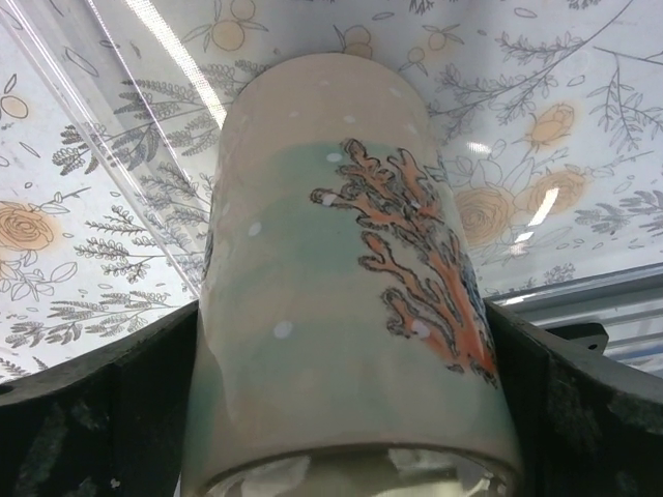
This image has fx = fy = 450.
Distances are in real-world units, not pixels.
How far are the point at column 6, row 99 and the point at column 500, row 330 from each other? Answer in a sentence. I get 195 mm.
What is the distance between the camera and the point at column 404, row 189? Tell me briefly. Roughly 119 mm from the viewpoint.
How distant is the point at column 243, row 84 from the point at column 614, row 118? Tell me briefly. Roughly 160 mm in a straight line.
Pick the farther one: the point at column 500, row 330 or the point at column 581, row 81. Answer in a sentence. The point at column 581, row 81 is further away.
